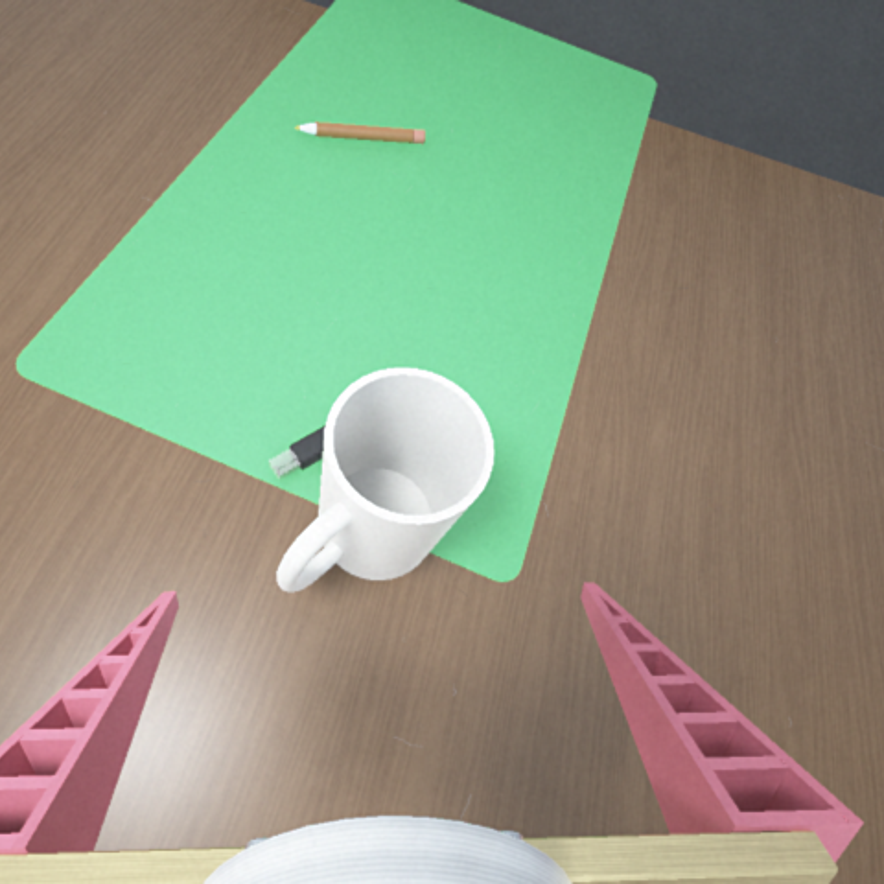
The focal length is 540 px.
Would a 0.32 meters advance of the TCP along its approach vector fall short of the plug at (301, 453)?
no
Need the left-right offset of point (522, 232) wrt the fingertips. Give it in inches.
right: 4.7
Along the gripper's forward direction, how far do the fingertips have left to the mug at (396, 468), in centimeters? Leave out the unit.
17.5
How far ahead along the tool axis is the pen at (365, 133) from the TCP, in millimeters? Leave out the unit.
417
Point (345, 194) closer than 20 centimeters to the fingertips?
no
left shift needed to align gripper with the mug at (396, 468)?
no
